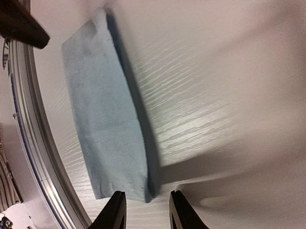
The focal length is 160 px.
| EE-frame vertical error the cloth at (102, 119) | up: 3.3cm |
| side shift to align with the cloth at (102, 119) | left: 3.3cm |
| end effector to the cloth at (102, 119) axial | 4.4cm |
